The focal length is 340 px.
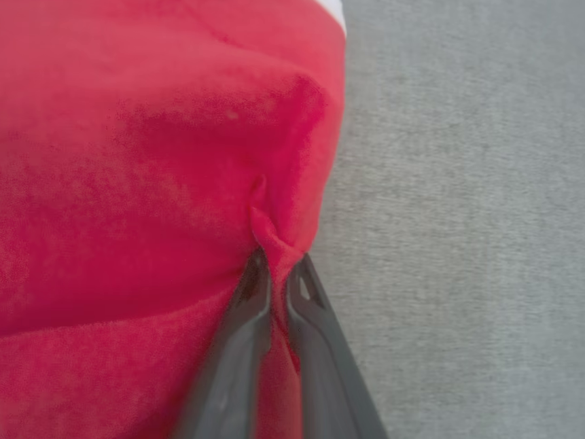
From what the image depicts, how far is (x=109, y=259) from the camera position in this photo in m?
0.092

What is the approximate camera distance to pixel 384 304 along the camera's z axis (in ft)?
0.343

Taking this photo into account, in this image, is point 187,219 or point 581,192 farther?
point 581,192

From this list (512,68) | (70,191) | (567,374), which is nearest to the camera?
(70,191)

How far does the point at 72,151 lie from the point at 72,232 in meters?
0.023

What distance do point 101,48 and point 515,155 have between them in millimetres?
146

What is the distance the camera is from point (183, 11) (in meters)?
0.113

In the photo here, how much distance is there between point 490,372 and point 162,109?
0.439 feet

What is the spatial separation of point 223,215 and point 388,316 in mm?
61

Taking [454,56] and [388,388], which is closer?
[388,388]

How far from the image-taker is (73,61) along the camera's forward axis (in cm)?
9.9

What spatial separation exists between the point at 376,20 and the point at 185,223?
0.102 m

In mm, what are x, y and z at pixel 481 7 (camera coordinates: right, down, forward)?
(78, -87, 140)

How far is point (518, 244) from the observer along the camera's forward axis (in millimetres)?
118

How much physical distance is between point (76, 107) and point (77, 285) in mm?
50

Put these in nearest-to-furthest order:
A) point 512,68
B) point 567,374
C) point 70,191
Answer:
point 70,191
point 567,374
point 512,68

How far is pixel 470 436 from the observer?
0.102 meters

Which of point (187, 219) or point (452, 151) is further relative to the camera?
point (452, 151)

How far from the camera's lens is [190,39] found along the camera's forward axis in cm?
11.0

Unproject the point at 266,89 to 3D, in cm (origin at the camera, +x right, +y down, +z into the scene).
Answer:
(-0.8, -3.8, 10.0)

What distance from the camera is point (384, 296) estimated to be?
105 millimetres

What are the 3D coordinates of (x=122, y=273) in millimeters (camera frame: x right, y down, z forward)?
(-48, 15, 92)

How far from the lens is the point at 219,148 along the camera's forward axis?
0.337 feet
